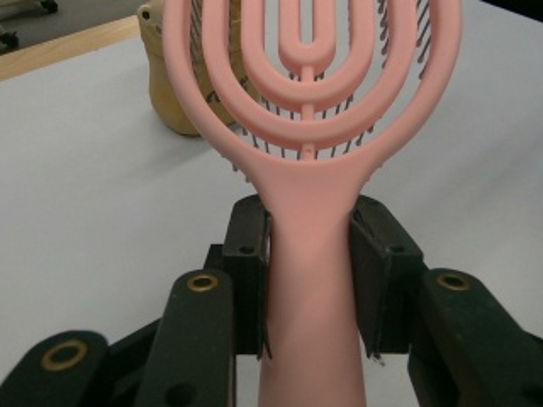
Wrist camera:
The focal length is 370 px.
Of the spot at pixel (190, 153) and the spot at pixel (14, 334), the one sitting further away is the spot at pixel (190, 153).
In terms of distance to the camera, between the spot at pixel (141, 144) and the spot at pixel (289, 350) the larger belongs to the spot at pixel (141, 144).
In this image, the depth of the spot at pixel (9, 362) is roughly 0.17 m.
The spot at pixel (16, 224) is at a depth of 0.22 m.
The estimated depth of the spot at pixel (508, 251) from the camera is 0.21 m.
